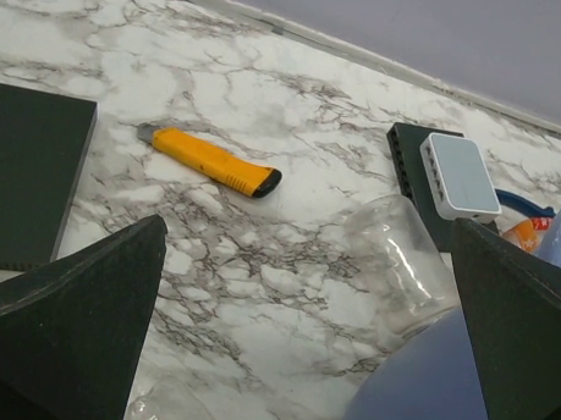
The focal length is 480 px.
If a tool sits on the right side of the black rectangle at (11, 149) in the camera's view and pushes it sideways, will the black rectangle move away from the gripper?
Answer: yes
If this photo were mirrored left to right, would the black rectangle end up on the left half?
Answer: no
